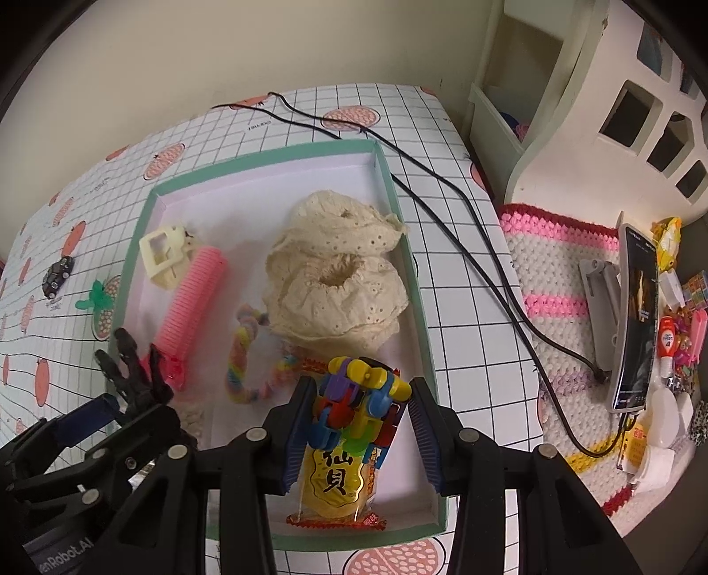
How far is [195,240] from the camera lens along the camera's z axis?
0.634 feet

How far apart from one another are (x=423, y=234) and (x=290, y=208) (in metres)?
0.11

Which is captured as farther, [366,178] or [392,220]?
[366,178]

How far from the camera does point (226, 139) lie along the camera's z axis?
265 mm

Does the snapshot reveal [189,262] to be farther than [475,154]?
No

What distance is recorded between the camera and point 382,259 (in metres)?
0.17

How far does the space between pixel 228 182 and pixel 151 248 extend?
0.10 metres

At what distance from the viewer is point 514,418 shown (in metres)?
0.16

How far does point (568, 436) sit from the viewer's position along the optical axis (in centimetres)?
15.0

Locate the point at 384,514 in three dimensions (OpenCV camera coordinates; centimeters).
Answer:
(1.6, 12.8, 13.6)

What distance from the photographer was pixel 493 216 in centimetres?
21.4

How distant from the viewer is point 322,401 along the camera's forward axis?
104mm

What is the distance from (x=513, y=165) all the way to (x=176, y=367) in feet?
1.32

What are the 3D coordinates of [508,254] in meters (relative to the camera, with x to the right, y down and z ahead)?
(0.126, -0.048, 0.201)

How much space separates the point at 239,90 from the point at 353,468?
0.53 m

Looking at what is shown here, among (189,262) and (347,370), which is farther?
(189,262)

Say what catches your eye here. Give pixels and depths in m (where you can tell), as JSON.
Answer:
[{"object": "rainbow twisted rope", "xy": [241, 354]}, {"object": "yellow snack packet", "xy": [338, 487], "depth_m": 0.121}, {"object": "colourful block toy", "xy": [358, 398], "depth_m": 0.102}]

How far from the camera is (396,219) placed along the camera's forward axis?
176mm
